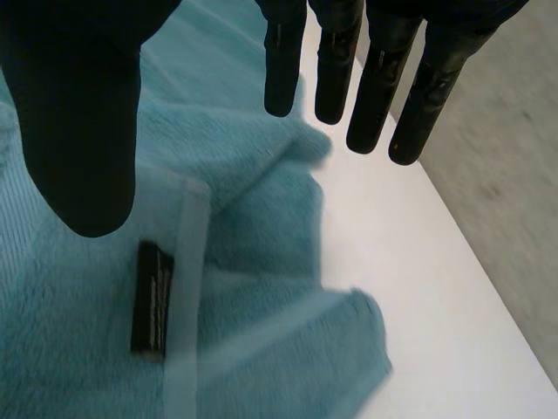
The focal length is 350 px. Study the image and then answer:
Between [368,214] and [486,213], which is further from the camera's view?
[486,213]

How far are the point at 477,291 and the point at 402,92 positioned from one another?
1.214ft

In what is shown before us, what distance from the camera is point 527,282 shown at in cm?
51.9

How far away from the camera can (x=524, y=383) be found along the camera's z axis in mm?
453

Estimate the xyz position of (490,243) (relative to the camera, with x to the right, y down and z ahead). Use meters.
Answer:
(0.348, 0.059, 0.553)

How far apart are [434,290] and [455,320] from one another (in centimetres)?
4.6

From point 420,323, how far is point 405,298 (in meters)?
0.032

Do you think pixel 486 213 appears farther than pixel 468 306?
Yes

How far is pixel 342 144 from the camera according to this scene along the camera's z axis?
0.490 meters

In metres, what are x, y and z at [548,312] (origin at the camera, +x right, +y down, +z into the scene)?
(0.403, 0.157, 0.502)

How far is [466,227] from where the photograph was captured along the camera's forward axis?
0.577 m

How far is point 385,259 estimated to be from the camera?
41.5cm

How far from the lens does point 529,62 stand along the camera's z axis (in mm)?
505

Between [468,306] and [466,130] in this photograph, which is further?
[466,130]

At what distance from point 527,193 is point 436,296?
0.235 m

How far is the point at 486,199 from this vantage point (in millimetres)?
553

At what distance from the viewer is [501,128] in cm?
53.4

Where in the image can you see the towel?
(245,167)
